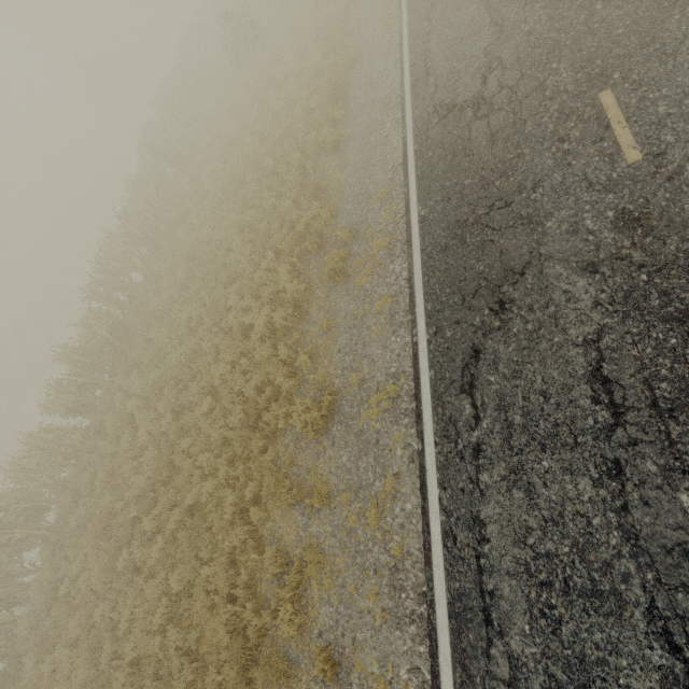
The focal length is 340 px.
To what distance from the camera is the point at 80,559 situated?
10.1 m

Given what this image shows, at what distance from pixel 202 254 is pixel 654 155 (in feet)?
40.6

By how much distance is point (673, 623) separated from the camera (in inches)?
135

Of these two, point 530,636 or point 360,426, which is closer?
point 530,636

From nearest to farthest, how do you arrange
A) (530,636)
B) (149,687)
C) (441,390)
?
(530,636), (441,390), (149,687)

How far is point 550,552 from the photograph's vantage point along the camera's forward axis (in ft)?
13.7

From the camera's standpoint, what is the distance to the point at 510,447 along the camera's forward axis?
485 centimetres

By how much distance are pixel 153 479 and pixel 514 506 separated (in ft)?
30.0

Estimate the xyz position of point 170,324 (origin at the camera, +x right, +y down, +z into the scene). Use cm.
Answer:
(-603, -69, 1195)

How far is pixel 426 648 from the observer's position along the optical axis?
15.4ft

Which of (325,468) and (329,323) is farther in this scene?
(329,323)

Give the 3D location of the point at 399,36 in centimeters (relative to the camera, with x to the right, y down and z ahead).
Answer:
(178, -989, 1105)

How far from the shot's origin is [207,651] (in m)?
6.87

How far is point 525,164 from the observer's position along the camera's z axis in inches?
251

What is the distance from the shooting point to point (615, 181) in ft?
17.5

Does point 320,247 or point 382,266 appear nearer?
point 382,266

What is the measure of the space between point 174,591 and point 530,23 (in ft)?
48.3

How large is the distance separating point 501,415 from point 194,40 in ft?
106

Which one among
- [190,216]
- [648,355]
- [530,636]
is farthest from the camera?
[190,216]

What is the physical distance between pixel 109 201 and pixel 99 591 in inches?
1211

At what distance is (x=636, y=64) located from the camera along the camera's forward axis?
5.85 m

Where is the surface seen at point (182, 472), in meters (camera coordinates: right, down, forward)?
(-4.37, 3.44, 9.29)
